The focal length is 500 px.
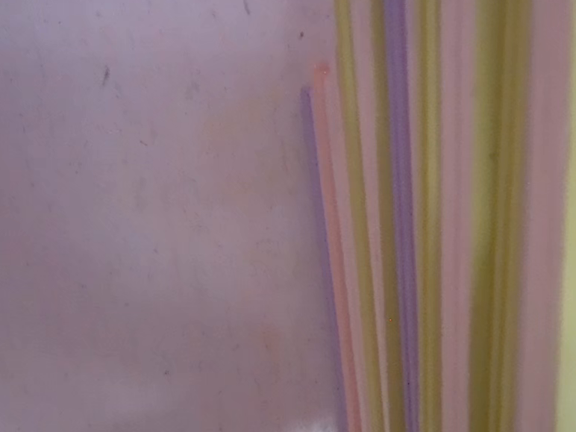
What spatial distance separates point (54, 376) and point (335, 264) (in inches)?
2.65

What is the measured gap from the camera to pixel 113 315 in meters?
0.119

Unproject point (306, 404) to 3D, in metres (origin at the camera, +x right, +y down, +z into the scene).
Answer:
(0.005, 0.045, 0.124)

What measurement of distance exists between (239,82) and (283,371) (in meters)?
0.064

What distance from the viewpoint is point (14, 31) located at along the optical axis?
0.116m

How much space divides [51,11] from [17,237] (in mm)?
43

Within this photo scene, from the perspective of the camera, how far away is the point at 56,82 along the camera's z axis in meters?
0.117

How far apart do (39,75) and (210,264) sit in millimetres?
48

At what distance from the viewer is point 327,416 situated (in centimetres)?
12.5

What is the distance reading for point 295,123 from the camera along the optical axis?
122 mm

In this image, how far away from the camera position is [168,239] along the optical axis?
12.0 cm

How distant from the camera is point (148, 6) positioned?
0.119m

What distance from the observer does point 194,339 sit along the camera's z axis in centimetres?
12.1

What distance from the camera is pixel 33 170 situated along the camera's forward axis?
11.7 cm

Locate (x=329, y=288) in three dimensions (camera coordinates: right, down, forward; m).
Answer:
(0.011, 0.017, 0.124)

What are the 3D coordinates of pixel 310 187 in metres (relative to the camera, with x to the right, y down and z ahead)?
(0.006, -0.006, 0.123)

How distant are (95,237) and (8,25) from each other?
0.041 meters
